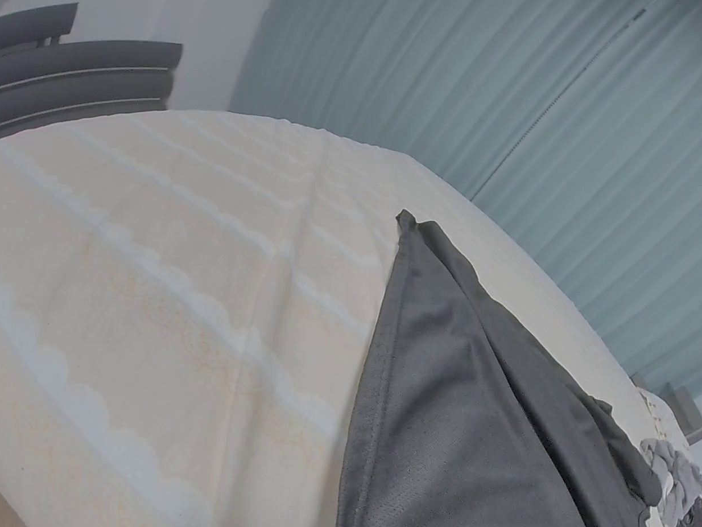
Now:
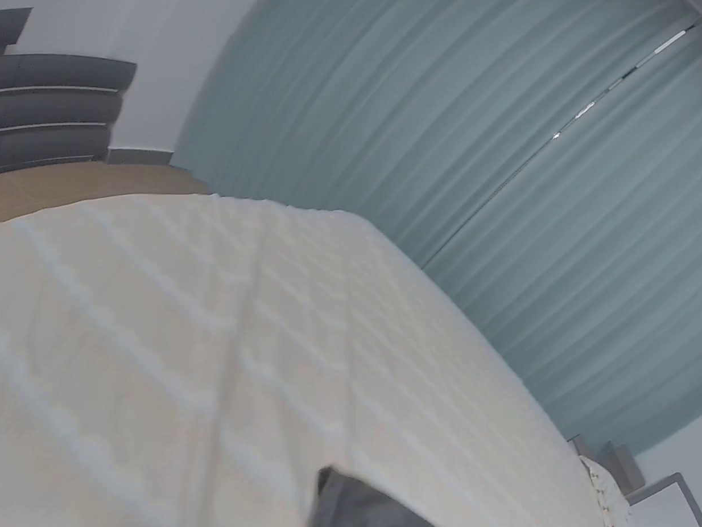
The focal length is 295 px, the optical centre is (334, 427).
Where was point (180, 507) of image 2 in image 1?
[296, 203]
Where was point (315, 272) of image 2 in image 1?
[370, 167]
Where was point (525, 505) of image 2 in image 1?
[568, 353]
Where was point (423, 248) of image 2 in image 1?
[469, 185]
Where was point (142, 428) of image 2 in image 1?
[272, 178]
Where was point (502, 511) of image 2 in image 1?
[542, 335]
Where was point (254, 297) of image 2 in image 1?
[328, 162]
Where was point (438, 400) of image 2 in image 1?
[477, 253]
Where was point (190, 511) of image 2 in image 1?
[302, 206]
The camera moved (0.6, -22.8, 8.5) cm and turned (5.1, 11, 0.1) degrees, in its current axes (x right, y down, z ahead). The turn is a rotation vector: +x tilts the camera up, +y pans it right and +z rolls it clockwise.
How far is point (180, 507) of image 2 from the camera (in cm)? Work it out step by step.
Match in image 1: (296, 203)
Lens distortion: too large to triangulate
Depth ≈ 15.0 cm
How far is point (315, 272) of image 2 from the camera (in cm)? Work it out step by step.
Match in image 1: (370, 167)
Lens distortion: too large to triangulate
Depth ≈ 42.0 cm
